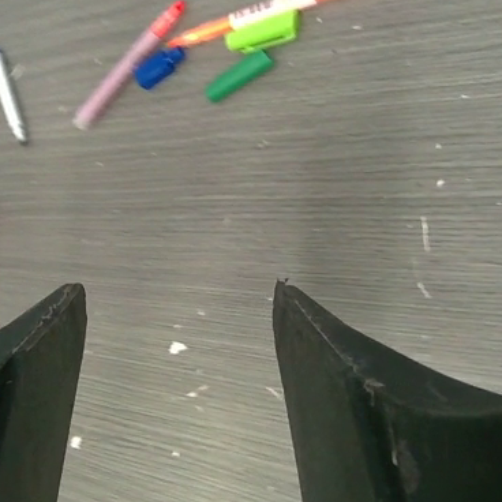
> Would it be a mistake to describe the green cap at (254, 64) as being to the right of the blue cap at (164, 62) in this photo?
no
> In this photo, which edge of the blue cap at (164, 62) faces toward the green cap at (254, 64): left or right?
right
